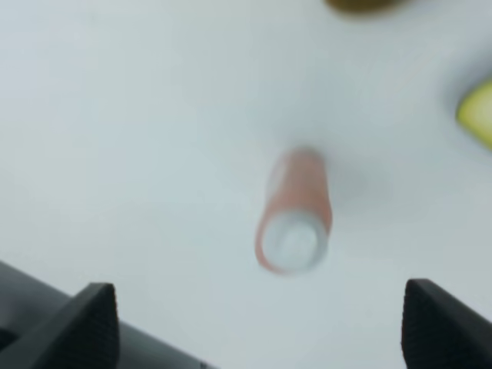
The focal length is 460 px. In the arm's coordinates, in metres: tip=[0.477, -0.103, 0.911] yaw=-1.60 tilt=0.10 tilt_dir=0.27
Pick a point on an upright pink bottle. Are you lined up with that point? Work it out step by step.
Upright pink bottle: at (295, 211)
Where the gripper would land: (259, 152)
Gap right in the image ≈ 0.015 m
Gap up in the image ≈ -0.003 m
Image right, in the arm's axes = (cos(yaw), sin(yaw)) = (cos(-1.60), sin(-1.60)) = (-0.029, -1.000)
Image up, in the arm's axes = (-sin(yaw), cos(yaw)) = (1.000, -0.029)
Move = gap right × image right + gap up × image up = 0.015 × (-0.029, -1.000) + (-0.003) × (1.000, -0.029) = (-0.003, -0.015) m
Target = tip + move = (0.477, -0.103) + (-0.003, -0.015) = (0.474, -0.118) m
Distance to move = √((-0.003)² + (-0.015)²) = 0.015 m
Lined up (within 0.02 m)? 0.015 < 0.02, so yes
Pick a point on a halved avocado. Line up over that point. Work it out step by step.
Halved avocado: at (480, 112)
Where the gripper would land: (259, 152)
Gap right in the image ≈ 0.119 m
Gap up in the image ≈ 0.027 m
Image right, in the arm's axes = (cos(yaw), sin(yaw)) = (cos(-1.60), sin(-1.60)) = (-0.029, -1.000)
Image up, in the arm's axes = (-sin(yaw), cos(yaw)) = (1.000, -0.029)
Move = gap right × image right + gap up × image up = 0.119 × (-0.029, -1.000) + 0.027 × (1.000, -0.029) = (0.024, -0.120) m
Target = tip + move = (0.477, -0.103) + (0.024, -0.120) = (0.501, -0.223) m
Distance to move = √(0.024² + (-0.120)²) = 0.122 m
Lined up already (within 0.02 m)? 0.122 ≥ 0.02, so no
